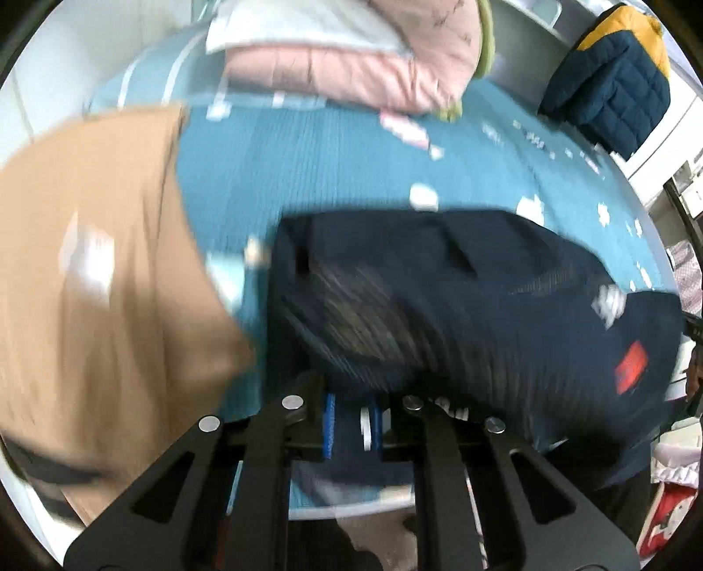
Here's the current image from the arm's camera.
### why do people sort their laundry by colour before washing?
so dyes don't run onto lighter clothes

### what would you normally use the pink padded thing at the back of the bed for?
it looks like soft bedding, so it's for resting on or keeping warm in bed.

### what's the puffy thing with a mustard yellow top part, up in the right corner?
it looks like a quilted jacket in navy and yellow.

### Check if the point at (x=317, y=172) is closer to camera than the point at (x=261, y=226). Return a boolean.
false

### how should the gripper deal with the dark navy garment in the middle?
pinch an edge gently, then lift and smooth it out

